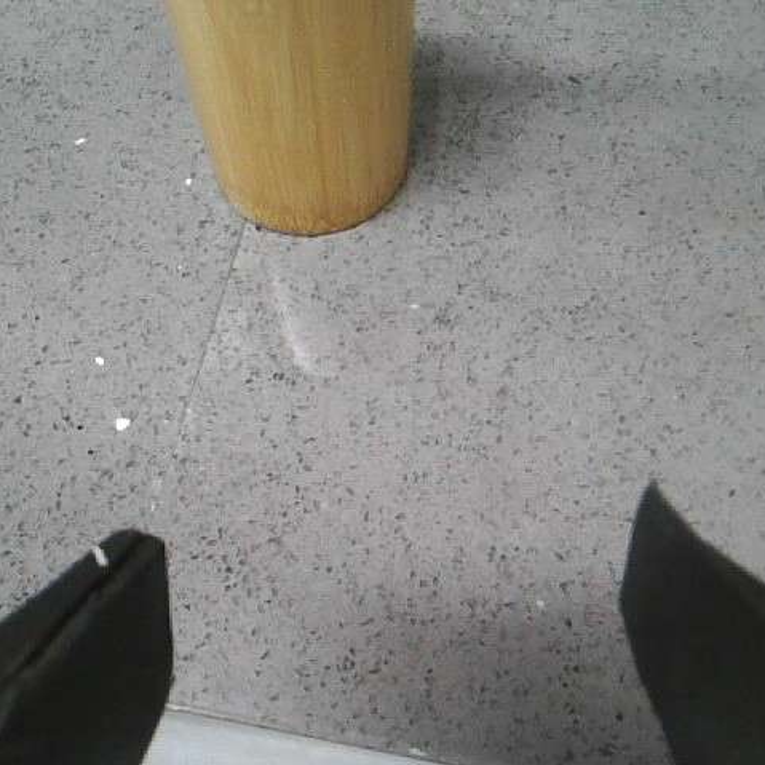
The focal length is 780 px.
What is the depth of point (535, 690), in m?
0.23
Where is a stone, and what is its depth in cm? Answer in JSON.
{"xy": [198, 385], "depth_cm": 28.2}
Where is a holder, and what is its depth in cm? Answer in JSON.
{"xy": [299, 104], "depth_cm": 25.1}
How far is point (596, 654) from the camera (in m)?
0.24
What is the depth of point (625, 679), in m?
0.23
